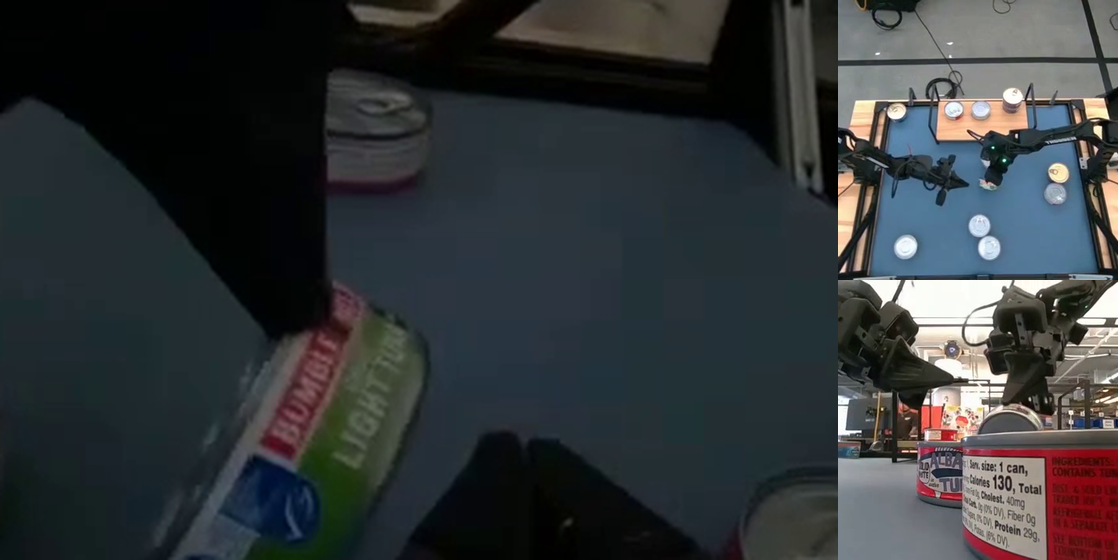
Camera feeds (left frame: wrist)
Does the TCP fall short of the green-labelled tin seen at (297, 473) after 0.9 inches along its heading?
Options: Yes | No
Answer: Yes
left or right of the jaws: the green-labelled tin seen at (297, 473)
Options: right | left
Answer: left
